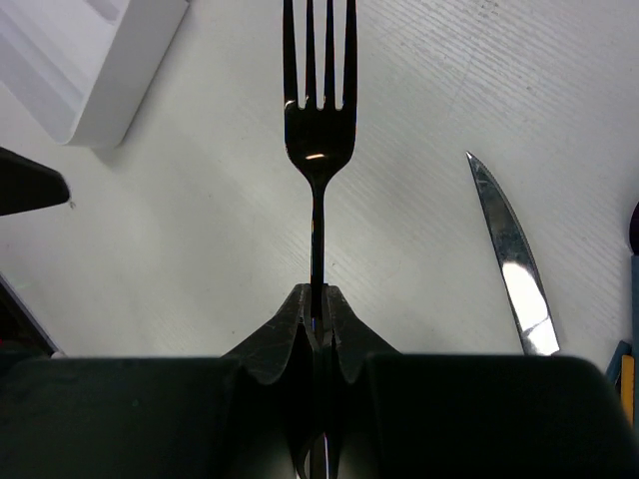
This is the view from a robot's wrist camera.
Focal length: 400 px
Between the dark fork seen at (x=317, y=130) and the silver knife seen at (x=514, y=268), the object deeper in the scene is the silver knife.
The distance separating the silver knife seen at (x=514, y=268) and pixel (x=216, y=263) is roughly 8 in.
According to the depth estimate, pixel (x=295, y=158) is 5 in from the camera.
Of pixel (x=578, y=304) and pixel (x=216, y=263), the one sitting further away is pixel (x=216, y=263).
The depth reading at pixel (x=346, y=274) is 10 in.
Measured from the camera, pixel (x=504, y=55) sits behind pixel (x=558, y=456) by 7 in.
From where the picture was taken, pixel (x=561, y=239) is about 8 in away.
